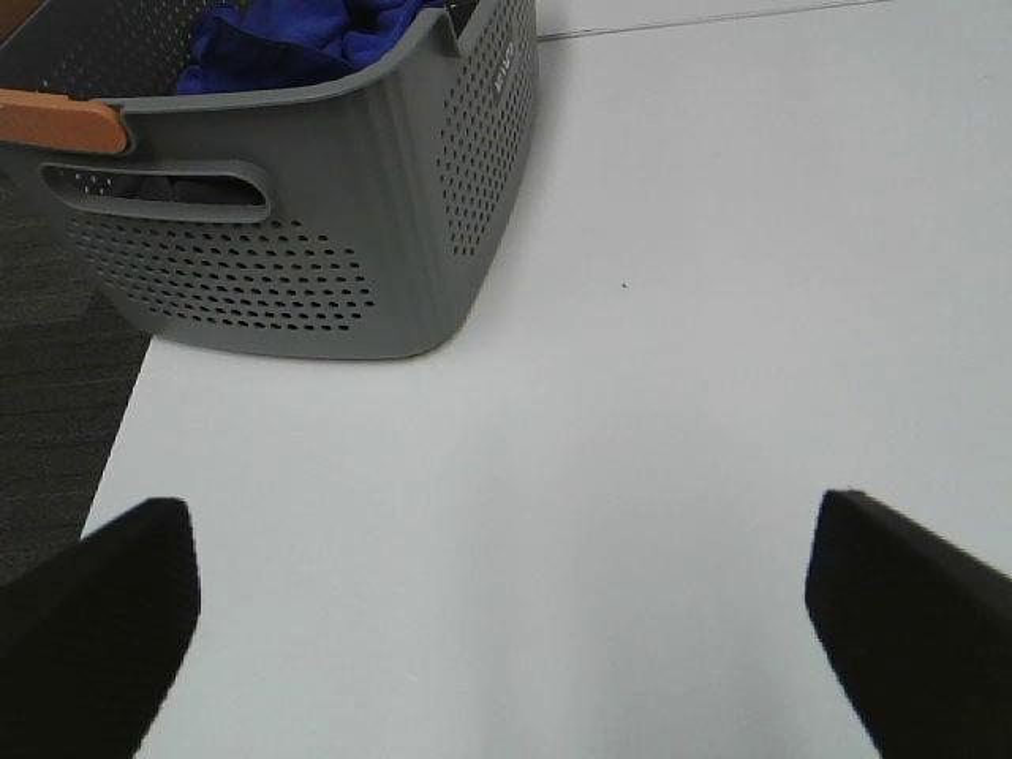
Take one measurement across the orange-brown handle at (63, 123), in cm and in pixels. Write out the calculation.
True span ≈ 2.6 cm
Edge pixels: (61, 151), (67, 96)
Span in pixels = √((67 - 61)² + (151 - 96)²) = 55 px
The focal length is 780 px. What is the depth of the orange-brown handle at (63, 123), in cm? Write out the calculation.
Distance from the camera = focal length · true span / span in pixels = 780 · 2.6 / 55 = 36.9 cm
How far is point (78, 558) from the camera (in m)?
0.096
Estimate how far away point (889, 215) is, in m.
0.504
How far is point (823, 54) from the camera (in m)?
0.627
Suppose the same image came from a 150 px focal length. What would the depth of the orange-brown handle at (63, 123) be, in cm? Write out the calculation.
Distance from the camera = focal length · true span / span in pixels = 150 · 2.6 / 55 = 7.1 cm
